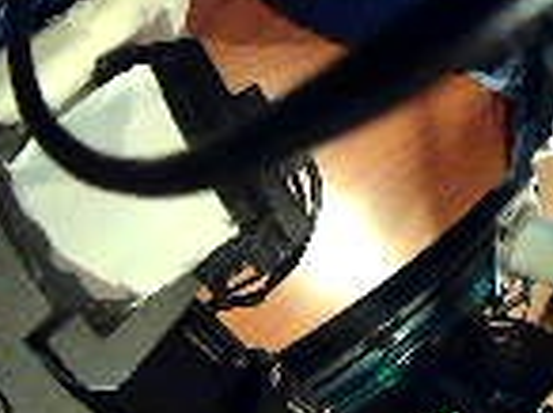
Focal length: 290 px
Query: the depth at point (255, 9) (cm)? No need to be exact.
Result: 10 centimetres
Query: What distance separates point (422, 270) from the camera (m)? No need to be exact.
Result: 0.32 metres
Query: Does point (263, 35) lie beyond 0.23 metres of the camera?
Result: no
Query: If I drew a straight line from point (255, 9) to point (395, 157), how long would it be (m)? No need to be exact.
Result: 0.11 metres
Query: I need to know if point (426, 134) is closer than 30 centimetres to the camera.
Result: yes
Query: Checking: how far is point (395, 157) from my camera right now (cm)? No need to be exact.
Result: 15 centimetres
